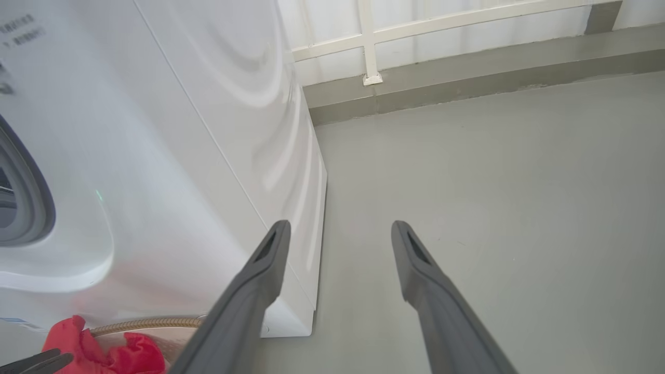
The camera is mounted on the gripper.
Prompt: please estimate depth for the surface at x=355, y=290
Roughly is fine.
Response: 473 mm

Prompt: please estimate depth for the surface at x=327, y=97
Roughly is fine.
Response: 978 mm

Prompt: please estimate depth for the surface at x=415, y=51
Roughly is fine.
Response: 1029 mm

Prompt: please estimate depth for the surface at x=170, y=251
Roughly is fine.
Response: 248 mm

